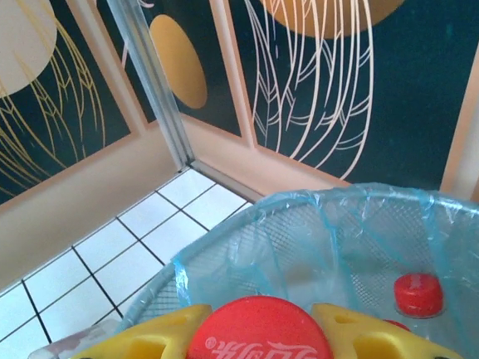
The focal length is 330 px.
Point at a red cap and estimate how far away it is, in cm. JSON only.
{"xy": [259, 347], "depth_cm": 7.2}
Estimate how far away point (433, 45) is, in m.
0.285
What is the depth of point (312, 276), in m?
0.225
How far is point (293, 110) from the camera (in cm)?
46.6
